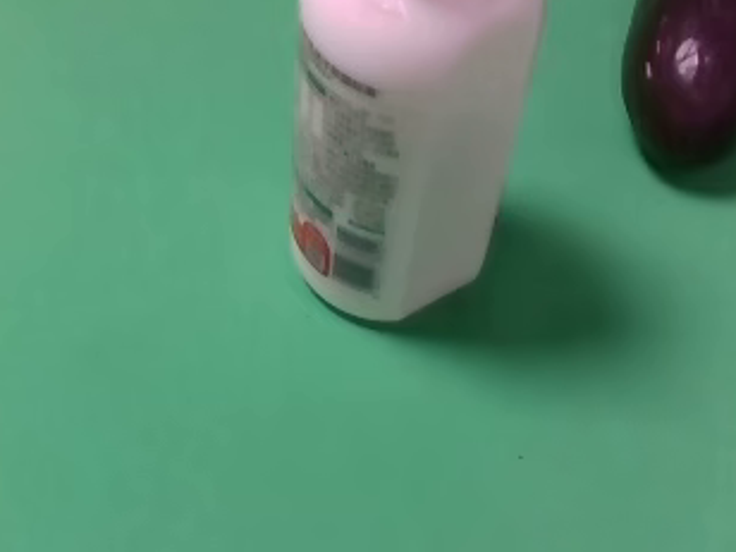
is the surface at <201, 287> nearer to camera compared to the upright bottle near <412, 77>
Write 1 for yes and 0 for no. 0
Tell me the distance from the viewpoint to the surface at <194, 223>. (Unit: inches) 17.0 inches from the camera.
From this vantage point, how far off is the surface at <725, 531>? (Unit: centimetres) Depth: 38.9 centimetres.
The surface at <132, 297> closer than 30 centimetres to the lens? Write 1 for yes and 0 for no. 0
